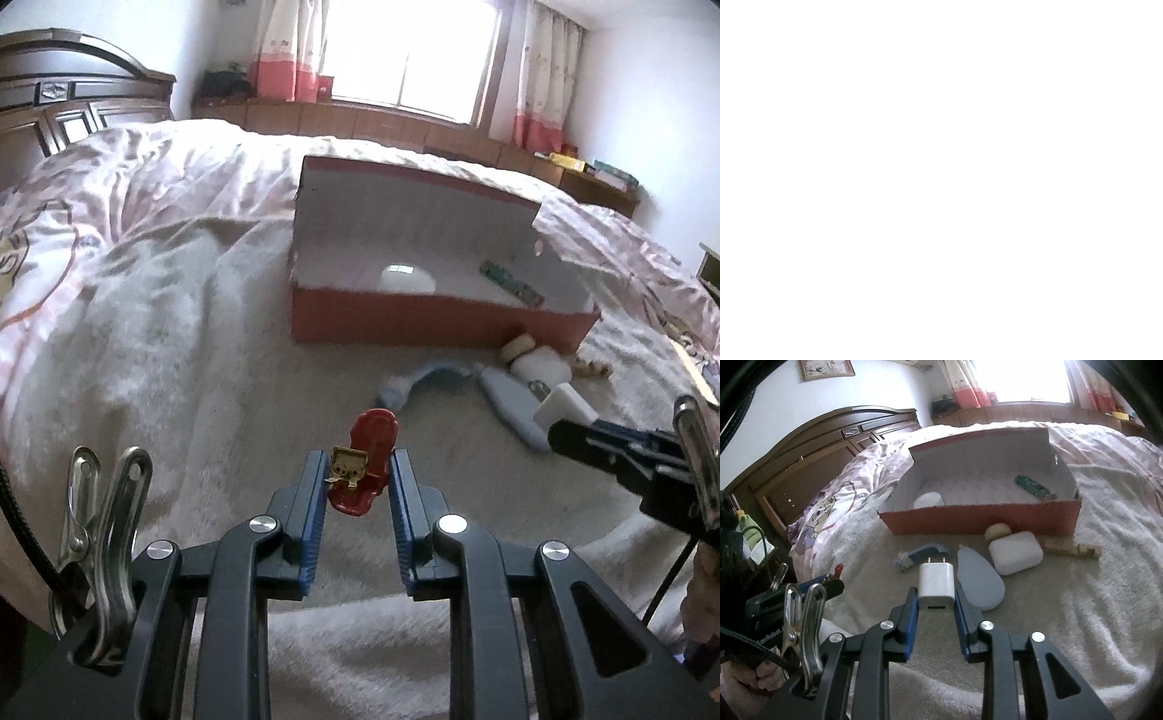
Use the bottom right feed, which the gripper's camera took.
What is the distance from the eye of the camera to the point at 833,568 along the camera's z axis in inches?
10.70

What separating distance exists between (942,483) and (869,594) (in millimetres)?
252

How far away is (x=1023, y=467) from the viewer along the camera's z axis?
0.842 feet

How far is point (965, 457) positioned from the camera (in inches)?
11.18

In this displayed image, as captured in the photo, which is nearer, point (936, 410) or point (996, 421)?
point (996, 421)

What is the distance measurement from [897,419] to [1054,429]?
1629 mm

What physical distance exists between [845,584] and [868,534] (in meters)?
0.103

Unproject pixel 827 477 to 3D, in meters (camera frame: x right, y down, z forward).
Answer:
(-0.640, -0.432, 0.800)

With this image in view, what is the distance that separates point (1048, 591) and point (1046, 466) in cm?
23.6

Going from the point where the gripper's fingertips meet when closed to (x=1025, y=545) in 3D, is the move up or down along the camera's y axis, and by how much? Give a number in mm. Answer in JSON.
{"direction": "up", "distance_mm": 40}

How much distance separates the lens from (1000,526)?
171mm

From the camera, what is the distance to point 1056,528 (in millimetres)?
156

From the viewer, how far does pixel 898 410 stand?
4.361ft

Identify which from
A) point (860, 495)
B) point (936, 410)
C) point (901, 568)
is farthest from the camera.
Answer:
point (936, 410)

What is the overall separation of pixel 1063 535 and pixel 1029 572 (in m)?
0.069

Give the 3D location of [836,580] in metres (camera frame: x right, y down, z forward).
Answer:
(-0.099, 0.031, 0.150)

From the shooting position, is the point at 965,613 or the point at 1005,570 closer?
the point at 965,613

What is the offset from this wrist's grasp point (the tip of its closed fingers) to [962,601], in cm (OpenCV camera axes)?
(1.6, -0.5, -2.9)

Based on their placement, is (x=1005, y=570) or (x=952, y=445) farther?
(x=952, y=445)

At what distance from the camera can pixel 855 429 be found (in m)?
0.997

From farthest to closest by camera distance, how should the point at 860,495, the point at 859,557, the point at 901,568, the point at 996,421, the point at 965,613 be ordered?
the point at 996,421 → the point at 860,495 → the point at 859,557 → the point at 901,568 → the point at 965,613

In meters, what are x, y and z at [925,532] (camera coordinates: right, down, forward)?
(-0.013, -0.025, 0.244)

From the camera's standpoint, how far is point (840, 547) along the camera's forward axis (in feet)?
0.993

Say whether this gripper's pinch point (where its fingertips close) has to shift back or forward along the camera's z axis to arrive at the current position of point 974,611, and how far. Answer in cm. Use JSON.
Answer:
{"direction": "back", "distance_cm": 3.8}

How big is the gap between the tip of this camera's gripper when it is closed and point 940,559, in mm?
82

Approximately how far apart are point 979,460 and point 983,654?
1.020 feet

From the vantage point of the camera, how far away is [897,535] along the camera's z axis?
0.276 metres
